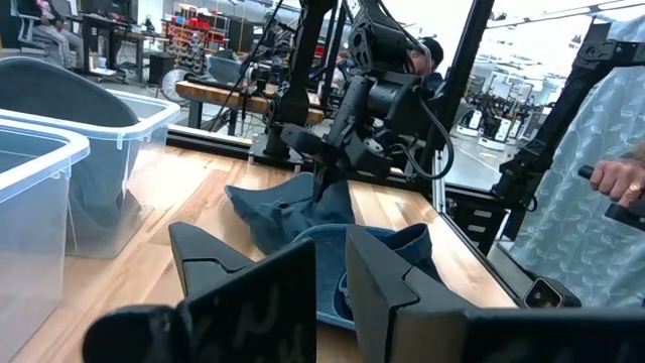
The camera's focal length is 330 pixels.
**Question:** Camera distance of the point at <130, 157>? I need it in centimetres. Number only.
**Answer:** 32.4

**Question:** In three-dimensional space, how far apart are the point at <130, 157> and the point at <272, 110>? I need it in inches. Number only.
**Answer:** 16.9

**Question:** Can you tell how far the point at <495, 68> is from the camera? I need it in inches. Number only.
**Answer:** 160.7

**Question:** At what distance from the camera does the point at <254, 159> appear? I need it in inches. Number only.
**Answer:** 30.0

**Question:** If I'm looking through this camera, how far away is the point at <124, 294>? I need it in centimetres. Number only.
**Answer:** 32.0

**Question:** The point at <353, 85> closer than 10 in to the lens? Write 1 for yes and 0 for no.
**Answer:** 0

